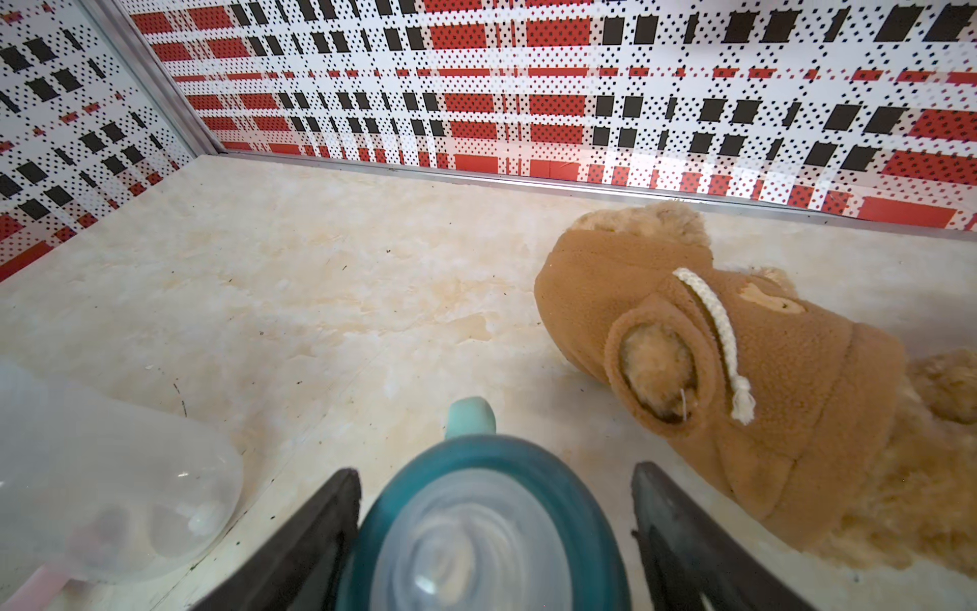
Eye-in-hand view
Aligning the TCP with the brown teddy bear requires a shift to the right.
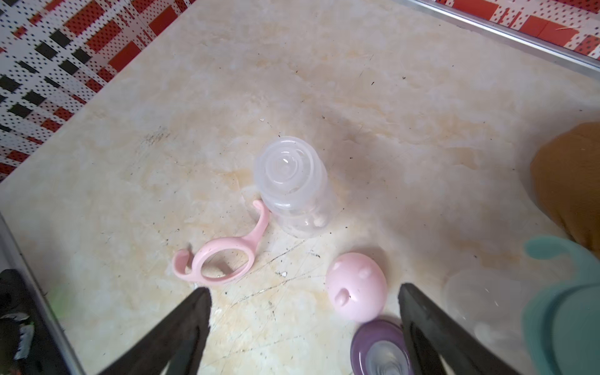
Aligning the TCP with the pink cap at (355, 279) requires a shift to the right.
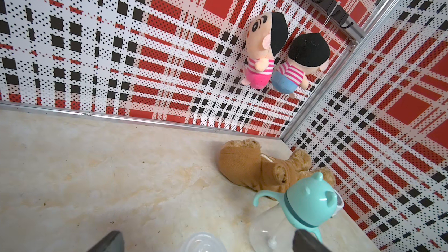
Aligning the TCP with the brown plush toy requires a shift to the right.
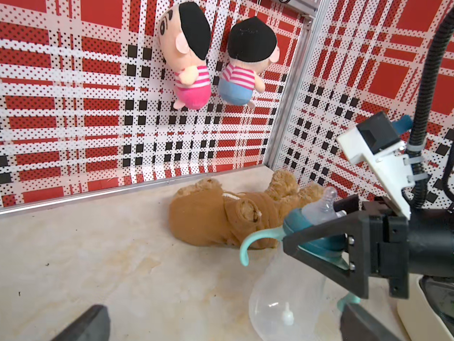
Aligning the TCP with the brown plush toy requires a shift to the left.
